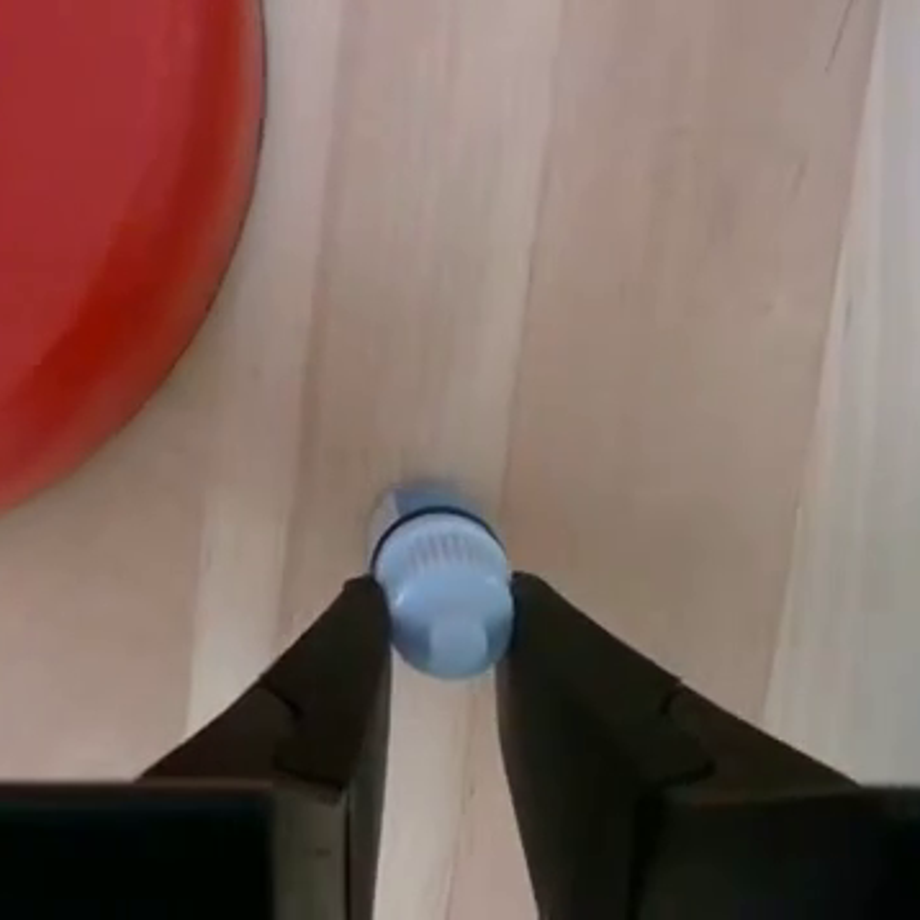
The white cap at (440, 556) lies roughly 11 mm from the fingertips.
